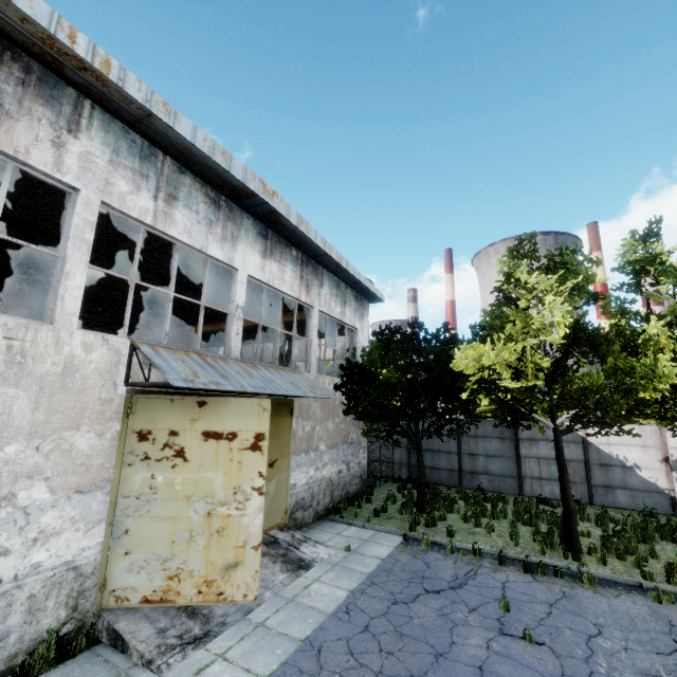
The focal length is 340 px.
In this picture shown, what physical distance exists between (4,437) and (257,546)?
15.1 feet

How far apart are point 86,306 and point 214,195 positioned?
17846 mm

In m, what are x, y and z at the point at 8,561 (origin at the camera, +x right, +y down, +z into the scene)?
(-5.03, 3.40, 5.17)

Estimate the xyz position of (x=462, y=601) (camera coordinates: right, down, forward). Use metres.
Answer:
(2.76, 5.83, 7.51)

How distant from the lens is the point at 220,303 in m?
19.1

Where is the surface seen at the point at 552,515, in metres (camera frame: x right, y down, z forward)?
(8.76, 7.24, 13.84)

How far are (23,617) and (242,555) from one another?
130 inches

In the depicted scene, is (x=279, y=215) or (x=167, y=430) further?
(x=279, y=215)

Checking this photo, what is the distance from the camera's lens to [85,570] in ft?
19.8

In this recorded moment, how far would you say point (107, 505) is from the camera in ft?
21.0

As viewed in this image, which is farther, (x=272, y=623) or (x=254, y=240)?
(x=254, y=240)

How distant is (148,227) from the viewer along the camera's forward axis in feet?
25.3

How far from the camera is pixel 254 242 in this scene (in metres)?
10.6

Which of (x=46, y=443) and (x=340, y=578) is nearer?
(x=46, y=443)

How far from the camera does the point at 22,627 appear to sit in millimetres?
5250

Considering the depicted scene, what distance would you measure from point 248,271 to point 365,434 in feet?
24.8

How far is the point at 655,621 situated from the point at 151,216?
13595 millimetres

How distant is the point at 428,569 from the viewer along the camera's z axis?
885 cm

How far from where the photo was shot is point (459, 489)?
1716 centimetres

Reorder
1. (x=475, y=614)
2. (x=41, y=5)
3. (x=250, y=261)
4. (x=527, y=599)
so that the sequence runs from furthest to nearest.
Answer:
(x=250, y=261), (x=527, y=599), (x=475, y=614), (x=41, y=5)

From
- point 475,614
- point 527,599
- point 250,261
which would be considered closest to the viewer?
point 475,614

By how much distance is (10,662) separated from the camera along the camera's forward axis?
5098mm

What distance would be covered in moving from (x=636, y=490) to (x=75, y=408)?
2098cm
